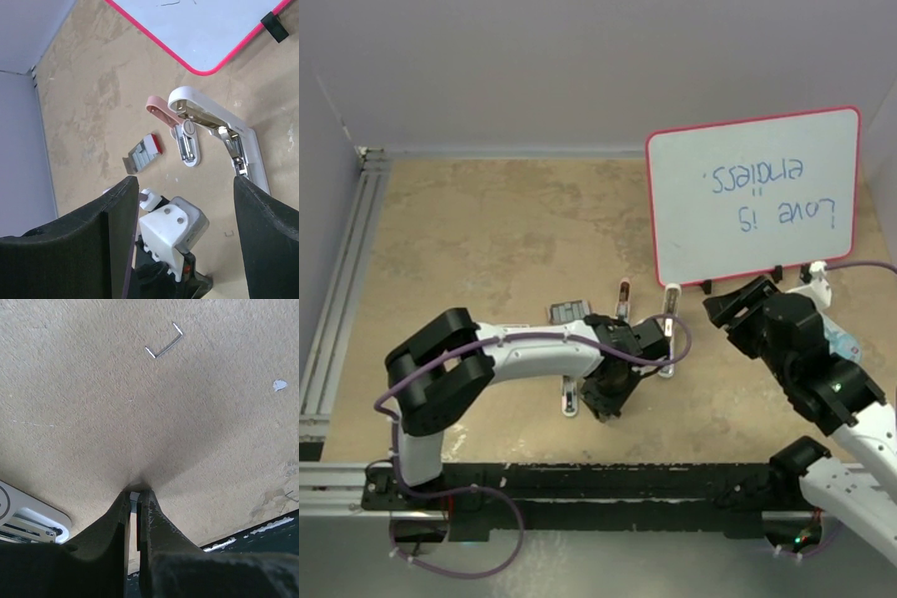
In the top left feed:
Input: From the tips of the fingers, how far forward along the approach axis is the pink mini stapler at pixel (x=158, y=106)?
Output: The pink mini stapler at pixel (x=158, y=106) is 17.6 cm ahead.
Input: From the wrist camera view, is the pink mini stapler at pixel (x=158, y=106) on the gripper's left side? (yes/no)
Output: Yes.
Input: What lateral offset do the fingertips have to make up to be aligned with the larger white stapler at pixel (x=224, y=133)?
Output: Close to 4.1 cm right.
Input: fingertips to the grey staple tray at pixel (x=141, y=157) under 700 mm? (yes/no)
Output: Yes.
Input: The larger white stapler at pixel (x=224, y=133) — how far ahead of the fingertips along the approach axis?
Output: 11.9 cm ahead.
